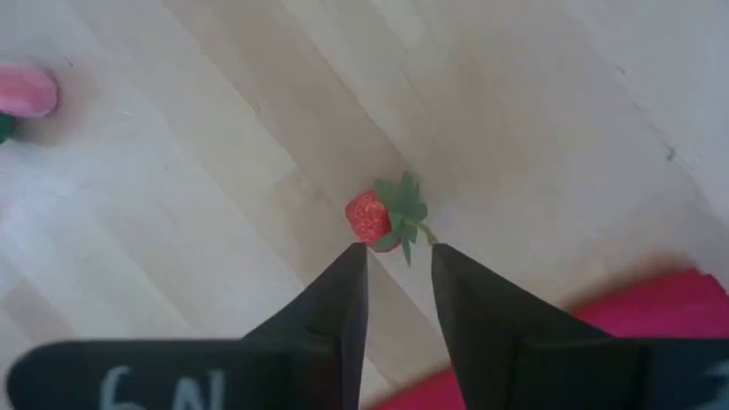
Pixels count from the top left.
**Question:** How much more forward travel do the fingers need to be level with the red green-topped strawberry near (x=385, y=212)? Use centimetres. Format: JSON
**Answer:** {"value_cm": 5.9}

